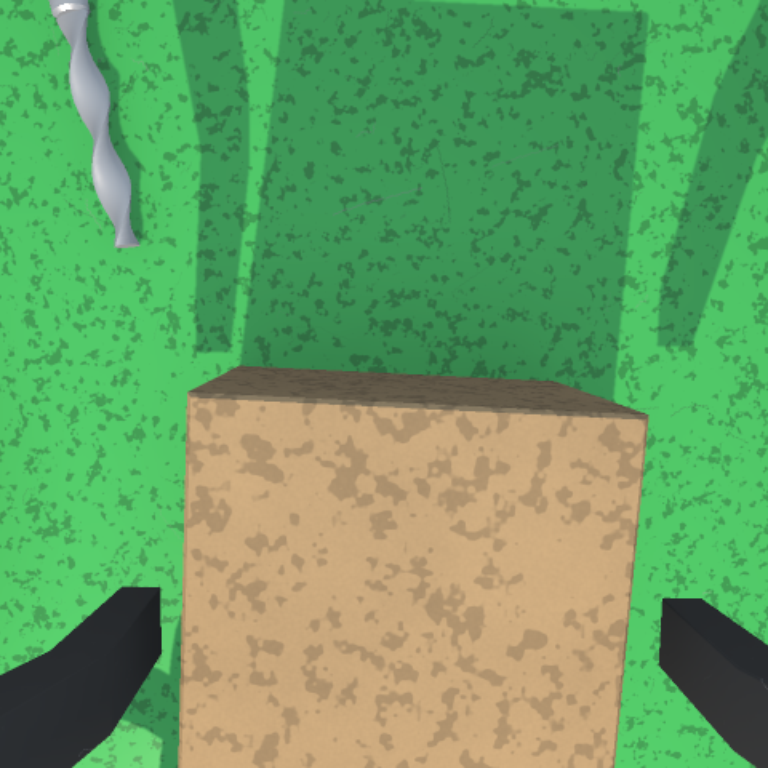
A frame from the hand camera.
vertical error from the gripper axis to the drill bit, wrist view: 10.9cm up.
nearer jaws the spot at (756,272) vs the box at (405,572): The box.
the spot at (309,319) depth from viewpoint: 17.3cm.
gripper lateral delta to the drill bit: 7.2cm to the left.
